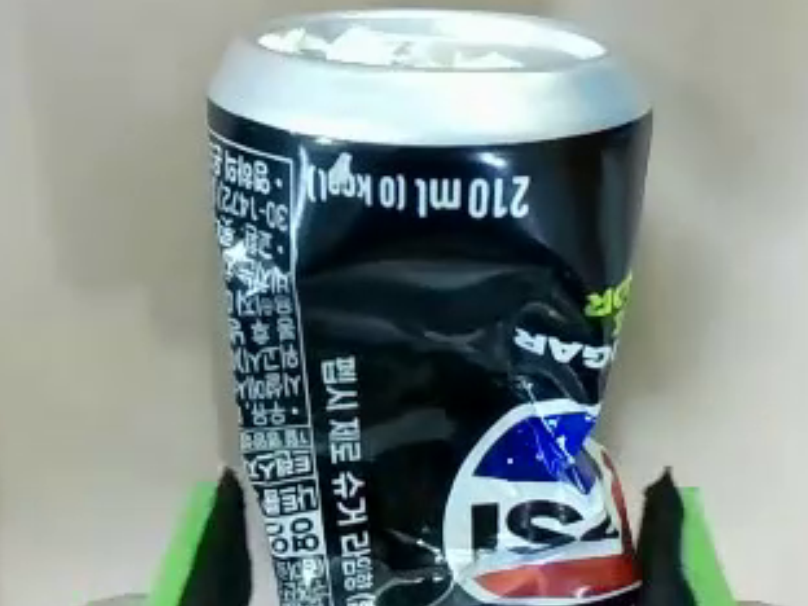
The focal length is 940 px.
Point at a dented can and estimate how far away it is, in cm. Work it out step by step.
Location: (423, 410)
Edges: (234, 400), (602, 400)
Apparent span = 602 - 234 = 368 px
Actual span ≈ 4.5 cm
Distance from the camera = focal length * actual span / apparent span = 940 * 4.5 / 368 = 11.5 cm
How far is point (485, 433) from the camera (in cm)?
11.0
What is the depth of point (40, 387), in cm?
15.0
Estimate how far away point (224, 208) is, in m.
0.106
